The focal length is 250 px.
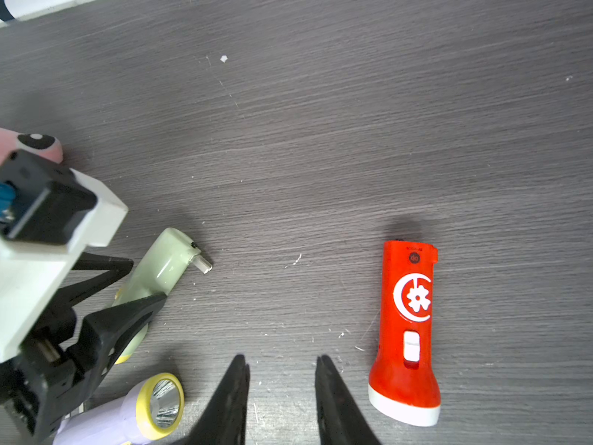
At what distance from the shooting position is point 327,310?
0.225 metres

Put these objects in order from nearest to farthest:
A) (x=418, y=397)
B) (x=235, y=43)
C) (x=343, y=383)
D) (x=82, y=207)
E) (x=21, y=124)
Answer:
(x=343, y=383) < (x=82, y=207) < (x=418, y=397) < (x=235, y=43) < (x=21, y=124)

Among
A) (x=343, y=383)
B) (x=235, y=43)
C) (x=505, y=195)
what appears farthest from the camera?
(x=235, y=43)

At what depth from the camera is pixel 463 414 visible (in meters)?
0.203

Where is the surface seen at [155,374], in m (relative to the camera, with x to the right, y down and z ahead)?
(-0.142, 0.143, 0.244)

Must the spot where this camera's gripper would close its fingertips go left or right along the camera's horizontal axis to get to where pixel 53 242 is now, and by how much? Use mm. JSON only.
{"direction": "left", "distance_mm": 118}

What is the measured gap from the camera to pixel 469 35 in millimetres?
231

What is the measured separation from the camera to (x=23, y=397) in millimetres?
134

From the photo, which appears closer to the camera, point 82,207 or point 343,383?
point 343,383

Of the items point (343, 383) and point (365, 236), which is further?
point (365, 236)

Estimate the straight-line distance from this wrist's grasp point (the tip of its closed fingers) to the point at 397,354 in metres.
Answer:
0.118

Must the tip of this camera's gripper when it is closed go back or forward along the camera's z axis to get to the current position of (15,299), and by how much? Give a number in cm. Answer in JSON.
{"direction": "forward", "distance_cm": 2.4}

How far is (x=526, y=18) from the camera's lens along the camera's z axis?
0.740ft

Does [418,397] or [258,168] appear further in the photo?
[258,168]

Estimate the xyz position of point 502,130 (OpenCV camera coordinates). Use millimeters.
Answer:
(174, -73, 219)

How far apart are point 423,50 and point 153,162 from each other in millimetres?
289

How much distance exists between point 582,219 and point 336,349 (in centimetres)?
21.8

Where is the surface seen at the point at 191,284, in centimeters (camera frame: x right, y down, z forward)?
(-10.6, 5.9, 24.6)

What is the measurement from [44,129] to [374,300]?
0.423 m

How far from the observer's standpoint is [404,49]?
23.8cm

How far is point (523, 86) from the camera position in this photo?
0.220 meters

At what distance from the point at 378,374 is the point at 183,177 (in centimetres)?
24.4

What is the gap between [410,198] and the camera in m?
0.224

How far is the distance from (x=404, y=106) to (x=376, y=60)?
5.1cm

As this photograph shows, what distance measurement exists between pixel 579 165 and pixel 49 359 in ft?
1.277

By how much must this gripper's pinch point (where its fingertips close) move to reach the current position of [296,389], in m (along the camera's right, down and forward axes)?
(0.003, 0.088, 0.128)

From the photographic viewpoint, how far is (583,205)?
0.672 feet
